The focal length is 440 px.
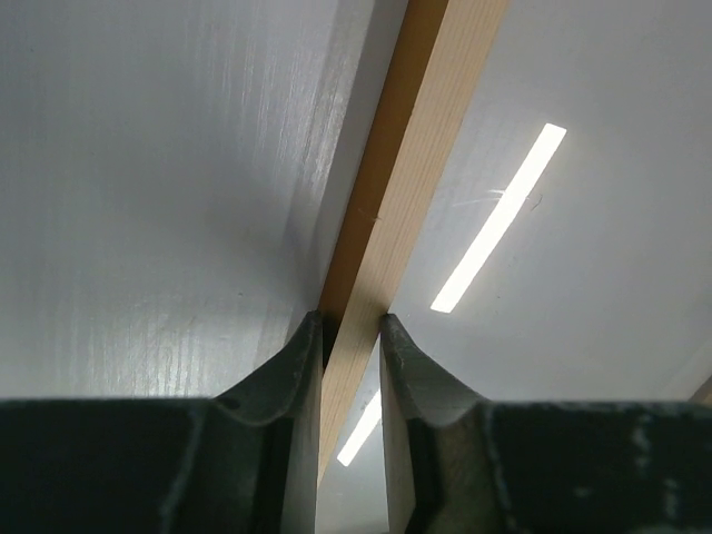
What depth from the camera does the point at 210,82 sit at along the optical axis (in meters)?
0.103

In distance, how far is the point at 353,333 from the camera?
0.139 metres

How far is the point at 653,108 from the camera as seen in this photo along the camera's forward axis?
15.5cm

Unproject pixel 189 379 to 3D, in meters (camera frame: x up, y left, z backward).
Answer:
(-0.037, 0.058, -0.148)

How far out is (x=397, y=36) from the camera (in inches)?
4.41

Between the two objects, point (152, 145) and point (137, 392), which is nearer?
point (152, 145)

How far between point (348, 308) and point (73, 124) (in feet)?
0.276

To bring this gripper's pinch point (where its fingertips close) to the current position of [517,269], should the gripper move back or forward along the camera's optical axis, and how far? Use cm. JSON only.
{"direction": "forward", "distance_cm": 2.7}

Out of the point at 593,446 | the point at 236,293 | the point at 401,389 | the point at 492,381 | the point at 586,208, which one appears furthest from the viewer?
the point at 492,381

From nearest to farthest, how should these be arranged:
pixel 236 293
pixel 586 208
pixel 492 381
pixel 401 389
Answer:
pixel 401 389 → pixel 236 293 → pixel 586 208 → pixel 492 381

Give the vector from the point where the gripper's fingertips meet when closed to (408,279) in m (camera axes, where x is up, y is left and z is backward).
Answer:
(0.014, -0.020, -0.010)

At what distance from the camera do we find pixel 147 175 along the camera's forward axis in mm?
110

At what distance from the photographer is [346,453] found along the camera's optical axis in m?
0.209

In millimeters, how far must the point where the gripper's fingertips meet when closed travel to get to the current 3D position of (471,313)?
58

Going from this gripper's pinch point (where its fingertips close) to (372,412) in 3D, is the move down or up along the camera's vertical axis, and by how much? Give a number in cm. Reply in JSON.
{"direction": "down", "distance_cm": 4.7}

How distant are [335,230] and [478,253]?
59 mm

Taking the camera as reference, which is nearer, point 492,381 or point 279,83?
point 279,83

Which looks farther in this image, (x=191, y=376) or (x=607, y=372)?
(x=607, y=372)

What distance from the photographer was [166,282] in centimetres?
12.7

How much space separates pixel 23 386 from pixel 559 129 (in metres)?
0.187

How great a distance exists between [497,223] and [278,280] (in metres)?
0.082

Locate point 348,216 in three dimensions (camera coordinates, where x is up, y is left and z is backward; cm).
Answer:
(1.7, 0.3, -13.3)

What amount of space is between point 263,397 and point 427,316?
0.343ft

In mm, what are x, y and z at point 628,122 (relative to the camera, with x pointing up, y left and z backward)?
(53, -96, -154)

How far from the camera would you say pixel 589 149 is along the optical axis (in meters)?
0.155

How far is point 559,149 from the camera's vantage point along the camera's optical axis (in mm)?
150

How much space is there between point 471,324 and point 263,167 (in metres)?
0.112
